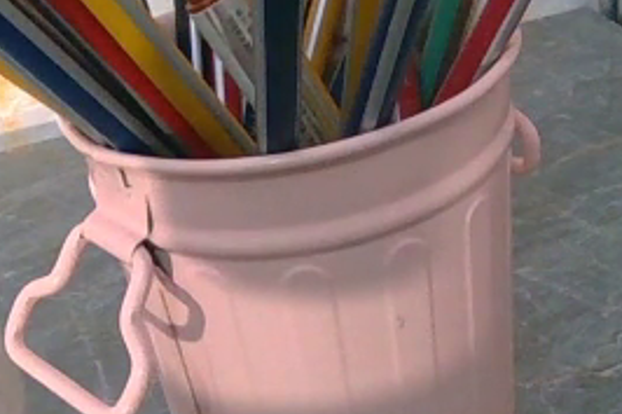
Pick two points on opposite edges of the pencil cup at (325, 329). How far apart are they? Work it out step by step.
Actual size ≈ 10.0 cm
Endpoints: (47, 387), (511, 291)
Size in the image = sqrt((511 - 47)^2 + (387 - 291)^2) = 474 px
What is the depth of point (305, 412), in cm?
18.9
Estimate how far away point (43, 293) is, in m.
0.190
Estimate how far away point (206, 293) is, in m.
0.175
